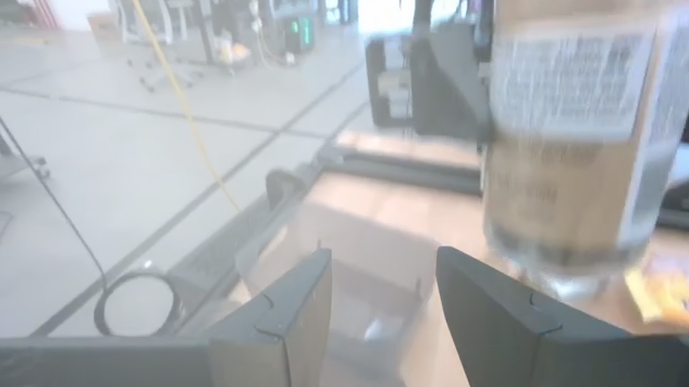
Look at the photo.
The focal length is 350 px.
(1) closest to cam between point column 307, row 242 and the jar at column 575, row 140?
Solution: jar at column 575, row 140
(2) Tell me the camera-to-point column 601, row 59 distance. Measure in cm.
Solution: 9.3
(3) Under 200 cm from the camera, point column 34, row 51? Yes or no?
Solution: No
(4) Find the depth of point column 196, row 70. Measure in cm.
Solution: 421.3
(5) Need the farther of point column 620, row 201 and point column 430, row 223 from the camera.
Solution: point column 430, row 223
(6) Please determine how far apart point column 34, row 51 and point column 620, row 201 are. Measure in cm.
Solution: 675.9
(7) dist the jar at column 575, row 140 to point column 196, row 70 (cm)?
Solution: 472.6
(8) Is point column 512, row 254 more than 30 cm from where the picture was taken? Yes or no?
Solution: No
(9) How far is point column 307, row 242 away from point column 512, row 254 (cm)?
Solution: 36.6
